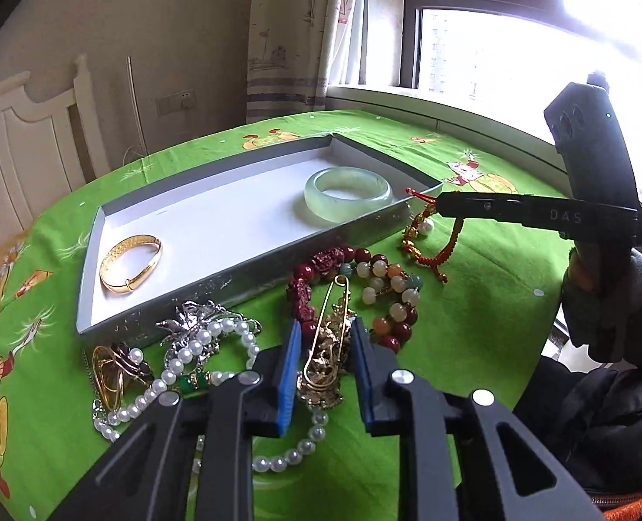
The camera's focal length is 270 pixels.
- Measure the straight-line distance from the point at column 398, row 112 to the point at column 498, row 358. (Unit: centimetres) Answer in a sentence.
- The straight-line distance between the point at column 398, row 112 and the point at column 498, row 358 is 62.0 cm.
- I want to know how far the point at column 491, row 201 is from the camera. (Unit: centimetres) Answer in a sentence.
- Measured from the camera, the point at column 491, row 201 is 14.7 cm away.
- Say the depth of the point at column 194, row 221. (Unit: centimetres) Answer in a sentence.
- The point at column 194, row 221 sits 22.0 cm from the camera.
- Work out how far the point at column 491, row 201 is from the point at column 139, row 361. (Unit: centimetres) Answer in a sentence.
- The point at column 139, row 361 lies at a distance from the point at column 491, row 201 of about 22.7 cm.
